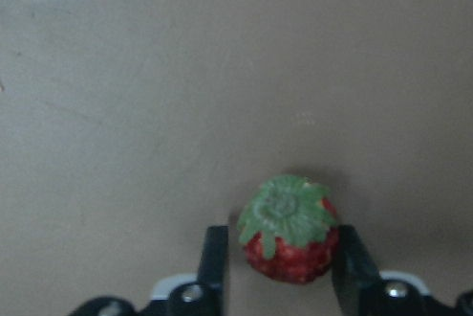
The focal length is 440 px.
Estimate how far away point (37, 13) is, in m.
0.154
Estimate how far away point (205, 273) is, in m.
0.125
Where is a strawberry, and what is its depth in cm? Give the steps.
Position in the image: (288, 223)
Edges: (288, 175), (288, 282)
Span in pixels = 282 - 175 = 107 px
Real span ≈ 3.1 cm
Distance = focal length · real span / span in pixels = 440 · 3.1 / 107 = 12.7 cm
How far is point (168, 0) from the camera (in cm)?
15.0
